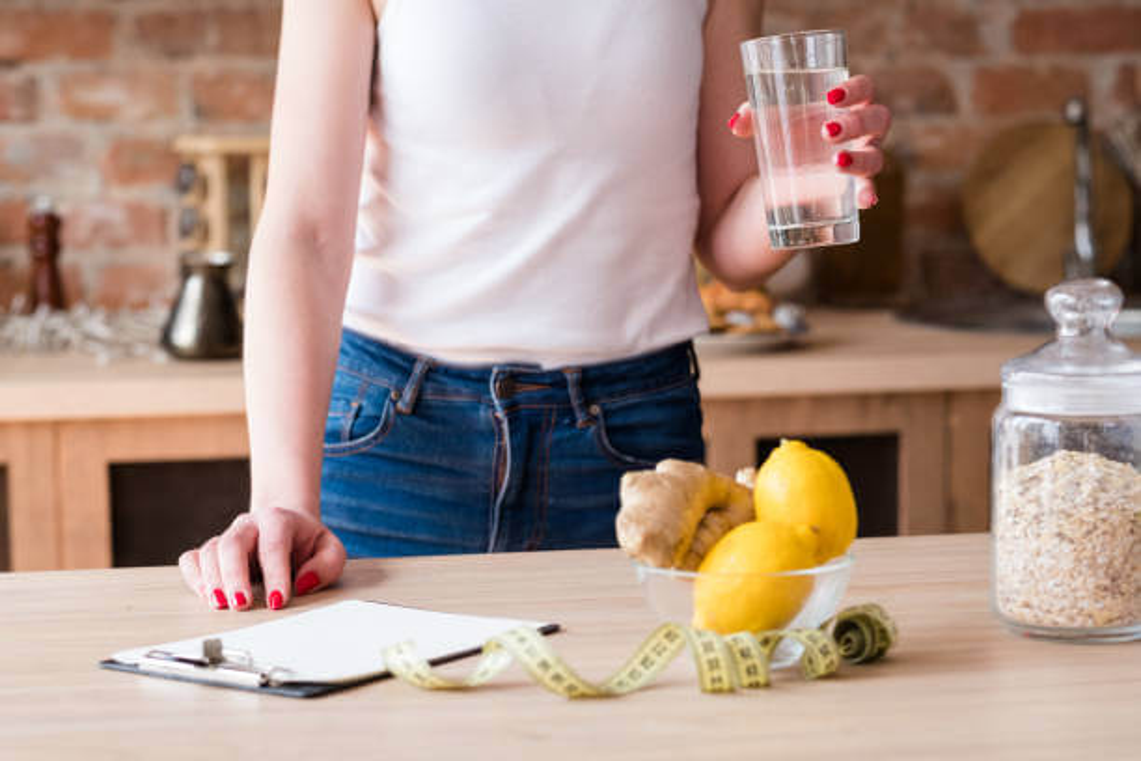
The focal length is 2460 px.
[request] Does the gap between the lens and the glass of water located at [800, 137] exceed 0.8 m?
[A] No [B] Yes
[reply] [B]
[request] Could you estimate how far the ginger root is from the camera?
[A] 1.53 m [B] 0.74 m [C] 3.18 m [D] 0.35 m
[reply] [A]
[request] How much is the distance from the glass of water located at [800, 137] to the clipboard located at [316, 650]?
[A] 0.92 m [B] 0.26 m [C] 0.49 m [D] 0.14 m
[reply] [C]
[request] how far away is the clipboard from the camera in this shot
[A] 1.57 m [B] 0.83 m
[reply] [A]
